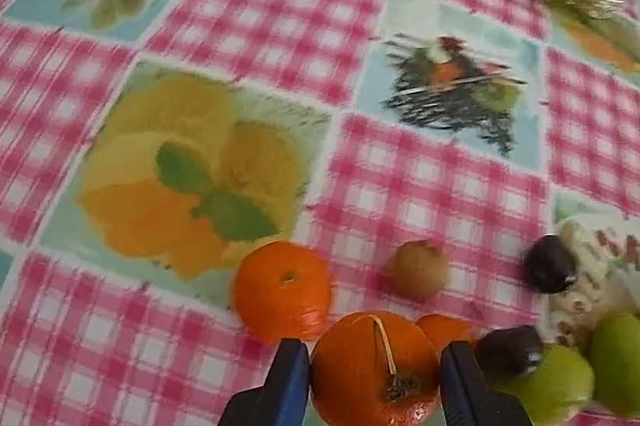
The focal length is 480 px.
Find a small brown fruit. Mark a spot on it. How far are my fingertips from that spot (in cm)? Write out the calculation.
Where the fingertips would meet: pixel (368, 350), depth ≈ 13.1 cm
Small brown fruit: pixel (419, 267), depth ≈ 20.1 cm
Forward = object depth − fingertip depth = 20.1 − 13.1 = 7.0 cm
Right of the fingertips ≈ 2.1 cm
Down from the fingertips ≈ -1.8 cm
Total distance = √(forward² + right² + down²) = √(7.0² + 2.1² + (-1.8)²) = 7.5 cm
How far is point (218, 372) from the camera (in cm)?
18.2
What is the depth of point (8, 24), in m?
0.220
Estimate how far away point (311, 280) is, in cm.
17.7
